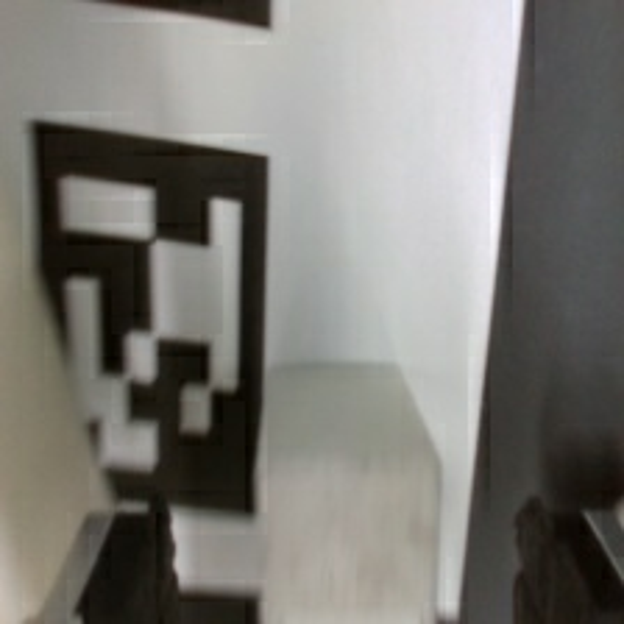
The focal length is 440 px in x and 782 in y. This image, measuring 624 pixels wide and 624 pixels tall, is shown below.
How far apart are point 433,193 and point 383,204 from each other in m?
0.01

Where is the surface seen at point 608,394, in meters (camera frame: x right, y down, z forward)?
(0.070, 0.012, 0.105)

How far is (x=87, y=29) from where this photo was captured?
0.09m

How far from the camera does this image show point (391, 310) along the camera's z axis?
100 mm

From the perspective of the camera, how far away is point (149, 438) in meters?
0.10

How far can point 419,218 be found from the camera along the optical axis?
97mm

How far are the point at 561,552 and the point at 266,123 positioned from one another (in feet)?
0.23

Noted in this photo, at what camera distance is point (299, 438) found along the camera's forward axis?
77 mm

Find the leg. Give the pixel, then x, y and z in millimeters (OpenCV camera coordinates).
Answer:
(349, 497), at (6, 18, 74)

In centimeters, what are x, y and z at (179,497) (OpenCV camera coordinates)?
(-3.2, 2.5, 10.4)

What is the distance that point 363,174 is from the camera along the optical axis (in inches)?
3.76

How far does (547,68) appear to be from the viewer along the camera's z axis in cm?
9.5

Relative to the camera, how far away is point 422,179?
3.79 inches

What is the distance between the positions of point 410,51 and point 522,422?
0.06 metres

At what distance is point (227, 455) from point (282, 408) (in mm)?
24
